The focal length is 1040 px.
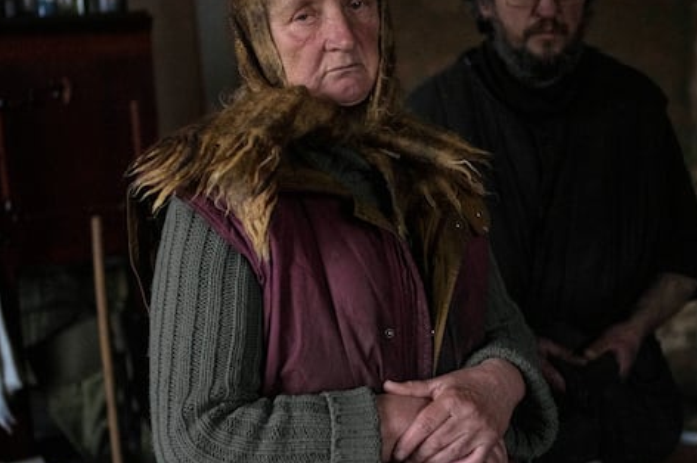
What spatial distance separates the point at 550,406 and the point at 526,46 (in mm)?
790

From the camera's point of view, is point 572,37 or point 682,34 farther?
point 682,34

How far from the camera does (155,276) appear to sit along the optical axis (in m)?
1.19

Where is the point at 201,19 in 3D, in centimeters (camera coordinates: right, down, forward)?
(-48, -70, 344)

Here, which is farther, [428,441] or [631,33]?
[631,33]

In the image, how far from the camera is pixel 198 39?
3.45 meters

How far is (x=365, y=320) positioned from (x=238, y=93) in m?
0.34

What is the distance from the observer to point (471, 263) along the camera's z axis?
53.8 inches

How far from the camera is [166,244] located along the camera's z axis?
118cm

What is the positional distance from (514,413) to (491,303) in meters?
0.15

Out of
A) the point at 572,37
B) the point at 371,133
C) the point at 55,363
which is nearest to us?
the point at 371,133

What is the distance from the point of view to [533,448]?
54.6 inches

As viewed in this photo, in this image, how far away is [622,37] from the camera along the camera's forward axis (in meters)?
3.94

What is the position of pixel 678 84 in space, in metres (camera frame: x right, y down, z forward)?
(1.30, -0.58, 4.02)

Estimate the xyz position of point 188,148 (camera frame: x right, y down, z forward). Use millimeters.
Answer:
(-187, -98, 1222)

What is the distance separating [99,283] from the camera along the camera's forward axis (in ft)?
8.22

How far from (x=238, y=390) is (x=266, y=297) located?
0.35 feet

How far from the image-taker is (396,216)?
1287mm

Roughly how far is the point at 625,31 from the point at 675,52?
0.23 metres

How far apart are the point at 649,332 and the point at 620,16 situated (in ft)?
7.54

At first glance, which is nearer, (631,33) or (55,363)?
(55,363)

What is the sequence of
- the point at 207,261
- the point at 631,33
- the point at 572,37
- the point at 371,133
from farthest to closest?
the point at 631,33, the point at 572,37, the point at 371,133, the point at 207,261

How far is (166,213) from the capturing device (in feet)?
4.04
